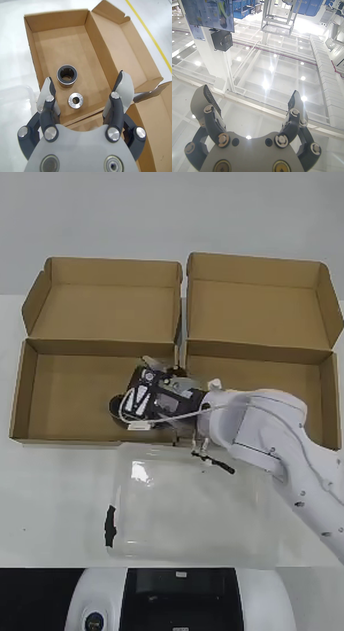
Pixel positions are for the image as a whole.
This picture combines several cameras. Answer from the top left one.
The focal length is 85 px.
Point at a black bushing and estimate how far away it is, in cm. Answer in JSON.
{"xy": [67, 75], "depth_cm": 25.6}
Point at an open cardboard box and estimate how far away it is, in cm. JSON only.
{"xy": [55, 21], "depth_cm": 28.3}
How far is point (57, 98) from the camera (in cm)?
25.1
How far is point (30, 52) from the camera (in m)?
0.276
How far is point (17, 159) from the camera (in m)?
0.196
